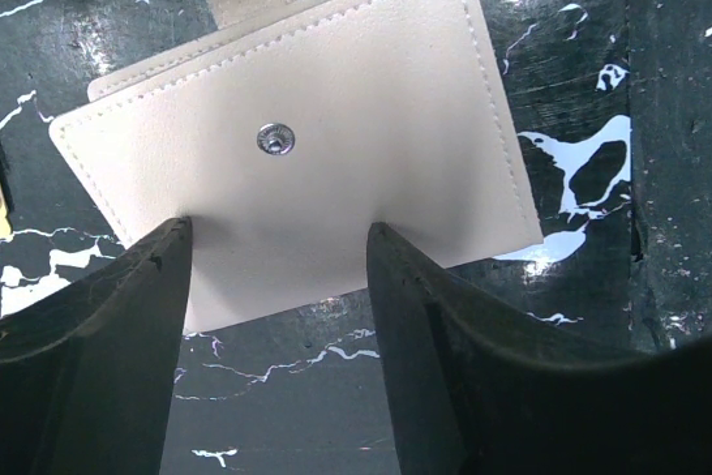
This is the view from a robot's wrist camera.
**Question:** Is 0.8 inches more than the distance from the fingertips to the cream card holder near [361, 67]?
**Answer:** Nope

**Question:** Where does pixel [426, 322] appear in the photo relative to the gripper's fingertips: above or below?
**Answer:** Below

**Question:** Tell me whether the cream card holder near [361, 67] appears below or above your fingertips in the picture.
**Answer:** Above

